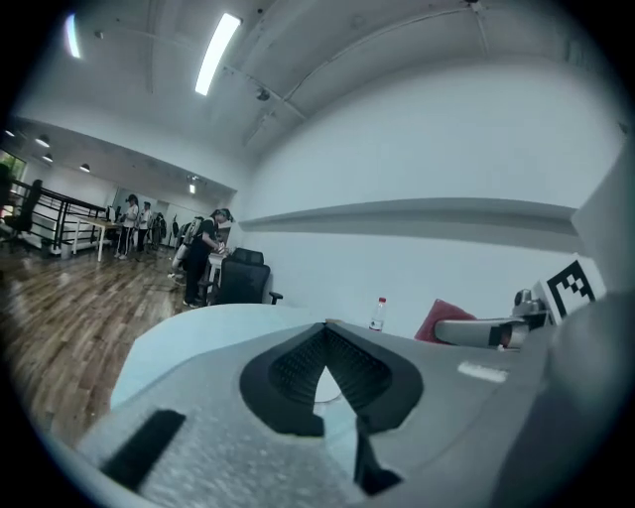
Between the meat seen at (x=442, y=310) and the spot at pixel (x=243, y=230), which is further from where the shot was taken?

The spot at pixel (x=243, y=230) is further away.

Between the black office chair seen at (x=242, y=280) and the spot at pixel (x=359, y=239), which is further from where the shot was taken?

The black office chair seen at (x=242, y=280) is further away.

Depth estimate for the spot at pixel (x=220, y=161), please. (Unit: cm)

The camera is 233.8cm from the spot at pixel (x=220, y=161).

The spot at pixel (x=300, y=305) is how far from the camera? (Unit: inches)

49.6in, roughly.

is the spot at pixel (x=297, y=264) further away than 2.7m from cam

No.

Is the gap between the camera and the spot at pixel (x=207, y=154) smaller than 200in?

Yes.

